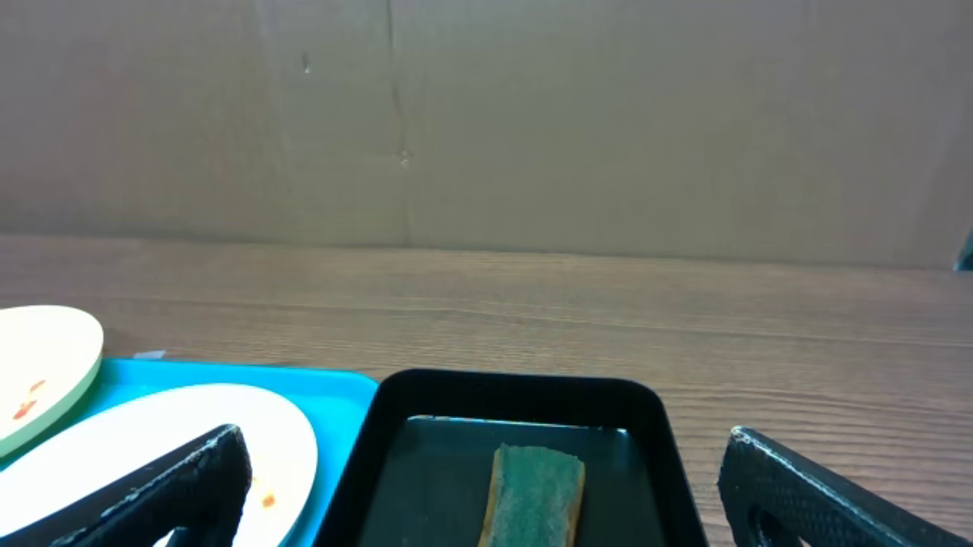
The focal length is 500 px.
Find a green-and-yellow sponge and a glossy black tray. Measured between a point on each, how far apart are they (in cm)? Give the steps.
Green-and-yellow sponge: pixel (535, 490), depth: about 27.0 cm
Glossy black tray: pixel (517, 411), depth: about 35.1 cm
Offset in the image plane: about 2.1 cm
Depth offset = 35.1 - 27.0 = 8.1 cm
Distance = sqrt(offset in the image plane^2 + depth offset^2) = sqrt(2.1^2 + 8.1^2) = 8.4 cm
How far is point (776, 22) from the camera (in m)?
0.489
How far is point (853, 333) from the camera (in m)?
0.455
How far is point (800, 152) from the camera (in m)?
0.543
